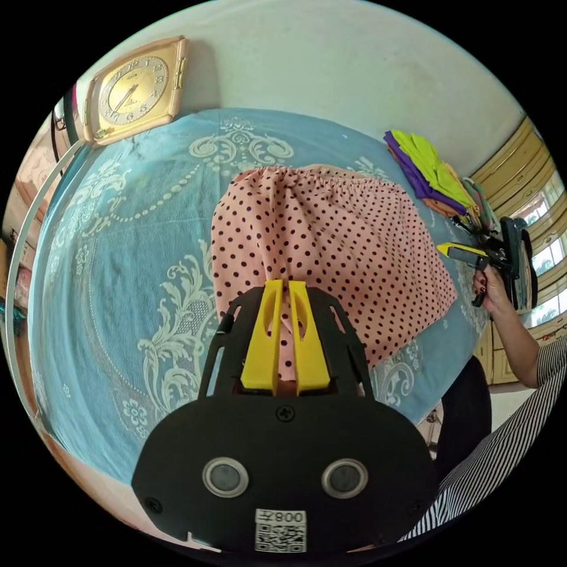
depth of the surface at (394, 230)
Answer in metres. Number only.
0.30
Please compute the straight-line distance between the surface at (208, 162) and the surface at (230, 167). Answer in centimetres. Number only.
5
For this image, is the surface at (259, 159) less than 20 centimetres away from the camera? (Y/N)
N.
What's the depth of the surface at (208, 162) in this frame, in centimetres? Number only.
27
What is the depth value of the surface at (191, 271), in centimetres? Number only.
20
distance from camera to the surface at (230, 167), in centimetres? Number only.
27
